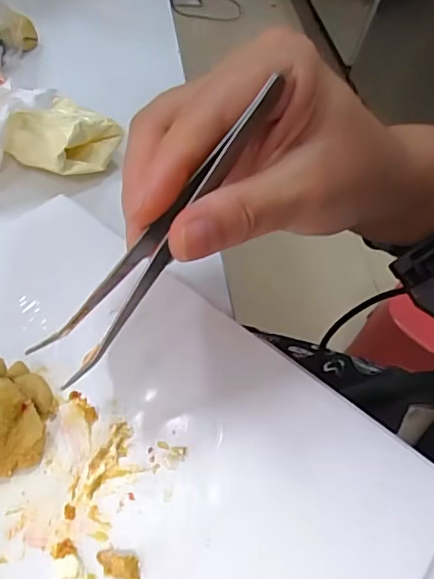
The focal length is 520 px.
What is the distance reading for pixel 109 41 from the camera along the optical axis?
445mm

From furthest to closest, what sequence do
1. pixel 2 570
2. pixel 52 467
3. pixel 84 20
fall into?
pixel 84 20 > pixel 52 467 > pixel 2 570

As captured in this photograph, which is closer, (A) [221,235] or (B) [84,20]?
(A) [221,235]

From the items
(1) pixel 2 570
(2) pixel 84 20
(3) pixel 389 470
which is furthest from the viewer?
(2) pixel 84 20

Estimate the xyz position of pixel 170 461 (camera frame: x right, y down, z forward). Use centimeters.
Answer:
(-1.7, 6.0, 18.2)

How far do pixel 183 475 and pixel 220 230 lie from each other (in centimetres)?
8.6

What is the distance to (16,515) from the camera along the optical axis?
0.527 feet

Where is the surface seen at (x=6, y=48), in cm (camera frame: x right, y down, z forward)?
(-15.3, -17.5, 35.4)

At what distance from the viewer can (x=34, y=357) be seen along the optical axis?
22.6cm

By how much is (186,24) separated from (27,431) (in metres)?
2.483

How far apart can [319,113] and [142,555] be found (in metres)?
0.154

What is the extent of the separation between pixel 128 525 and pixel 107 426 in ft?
0.113

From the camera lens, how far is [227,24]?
243.3cm

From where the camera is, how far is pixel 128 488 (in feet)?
0.571

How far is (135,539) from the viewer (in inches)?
6.48

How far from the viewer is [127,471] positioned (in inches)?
6.99

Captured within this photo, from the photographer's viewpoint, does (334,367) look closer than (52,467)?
No

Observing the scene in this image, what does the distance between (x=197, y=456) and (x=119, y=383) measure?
0.129ft

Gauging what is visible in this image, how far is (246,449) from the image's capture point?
19.4 centimetres

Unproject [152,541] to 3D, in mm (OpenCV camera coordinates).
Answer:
(-22, 80, 165)

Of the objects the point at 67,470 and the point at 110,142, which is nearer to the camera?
the point at 67,470

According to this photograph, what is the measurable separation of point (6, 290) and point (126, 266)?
0.316 ft

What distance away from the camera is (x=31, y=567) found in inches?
6.00
